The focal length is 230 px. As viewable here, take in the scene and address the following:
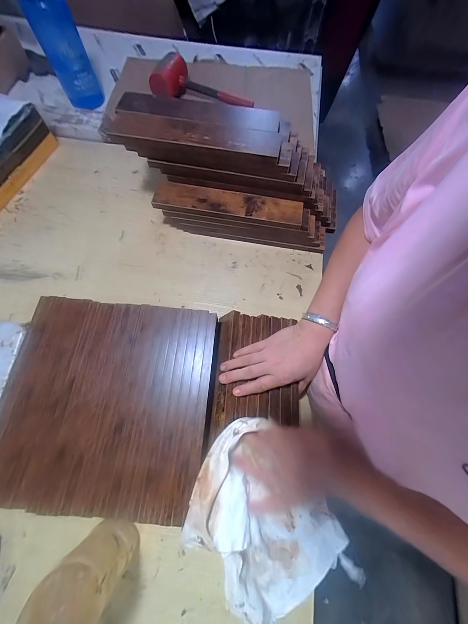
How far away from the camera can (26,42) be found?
93.6 centimetres

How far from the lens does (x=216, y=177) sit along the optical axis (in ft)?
1.555

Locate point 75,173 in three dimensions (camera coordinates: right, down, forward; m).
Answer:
(-0.416, -0.362, 0.614)

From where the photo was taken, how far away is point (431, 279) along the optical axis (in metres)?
0.191

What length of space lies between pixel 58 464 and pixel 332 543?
412mm

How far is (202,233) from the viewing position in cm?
55.0

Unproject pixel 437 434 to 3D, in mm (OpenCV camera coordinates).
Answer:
(163, 98, 188)

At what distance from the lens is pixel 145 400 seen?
37.2 centimetres

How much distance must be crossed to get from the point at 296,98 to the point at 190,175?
0.697 meters

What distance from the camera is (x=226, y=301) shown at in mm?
497

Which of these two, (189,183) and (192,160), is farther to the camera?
(189,183)

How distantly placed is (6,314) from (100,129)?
55.7cm

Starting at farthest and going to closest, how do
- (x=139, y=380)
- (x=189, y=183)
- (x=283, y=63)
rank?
(x=283, y=63) > (x=189, y=183) > (x=139, y=380)

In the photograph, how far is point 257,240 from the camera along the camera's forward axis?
1.760 feet

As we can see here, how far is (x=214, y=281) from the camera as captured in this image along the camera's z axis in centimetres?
51.4

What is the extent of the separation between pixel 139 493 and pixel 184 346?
0.697ft

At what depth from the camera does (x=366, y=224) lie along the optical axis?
34.5 cm

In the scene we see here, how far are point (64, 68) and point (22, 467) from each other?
99.1 cm

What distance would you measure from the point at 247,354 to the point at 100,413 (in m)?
0.247

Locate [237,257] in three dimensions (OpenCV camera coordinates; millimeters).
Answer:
(9, -124, 532)

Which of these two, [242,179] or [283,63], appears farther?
[283,63]

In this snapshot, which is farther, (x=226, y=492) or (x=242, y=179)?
(x=242, y=179)

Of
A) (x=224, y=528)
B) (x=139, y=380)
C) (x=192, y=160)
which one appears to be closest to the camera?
(x=224, y=528)
